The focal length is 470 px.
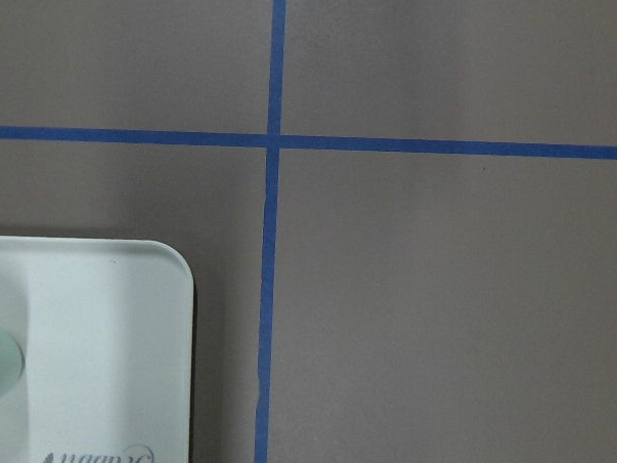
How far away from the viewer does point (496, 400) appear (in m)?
0.371

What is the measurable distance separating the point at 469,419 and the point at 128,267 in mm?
292

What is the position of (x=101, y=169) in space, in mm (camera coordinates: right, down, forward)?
(-162, -49, 371)

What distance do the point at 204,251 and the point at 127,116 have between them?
4.80 inches

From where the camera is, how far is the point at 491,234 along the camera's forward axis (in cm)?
37.0

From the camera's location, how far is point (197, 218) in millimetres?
370

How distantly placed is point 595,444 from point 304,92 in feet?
1.178

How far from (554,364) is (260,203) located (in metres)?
0.263

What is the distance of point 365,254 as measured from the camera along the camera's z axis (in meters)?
0.370

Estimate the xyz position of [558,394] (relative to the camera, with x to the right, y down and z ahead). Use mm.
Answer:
(196, 128, 370)

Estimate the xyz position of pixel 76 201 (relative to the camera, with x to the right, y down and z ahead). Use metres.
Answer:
(-0.183, -0.024, 0.371)

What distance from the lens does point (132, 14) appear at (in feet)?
1.214

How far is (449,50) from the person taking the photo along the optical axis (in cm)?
36.9

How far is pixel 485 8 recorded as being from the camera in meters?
0.369

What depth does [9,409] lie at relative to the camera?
0.370 metres

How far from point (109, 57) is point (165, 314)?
0.206m

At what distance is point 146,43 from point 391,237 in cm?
24.5

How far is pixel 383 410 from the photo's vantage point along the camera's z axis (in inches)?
14.60
